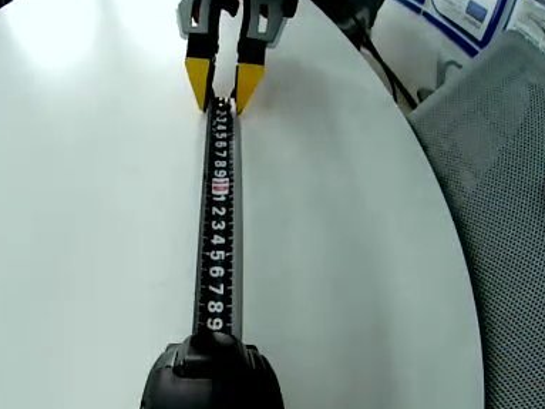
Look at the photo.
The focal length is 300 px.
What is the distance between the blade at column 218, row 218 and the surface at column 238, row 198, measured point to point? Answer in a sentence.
The distance from the blade at column 218, row 218 to the surface at column 238, row 198 is 2.3 centimetres.

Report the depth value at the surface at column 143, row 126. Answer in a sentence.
The z-distance from the camera to the surface at column 143, row 126 is 23.8 centimetres.

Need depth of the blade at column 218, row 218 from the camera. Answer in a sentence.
Relative to the camera, the blade at column 218, row 218 sits at a depth of 17.9 centimetres.

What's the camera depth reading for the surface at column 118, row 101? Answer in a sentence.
In this image, the depth of the surface at column 118, row 101 is roughly 25.8 centimetres.

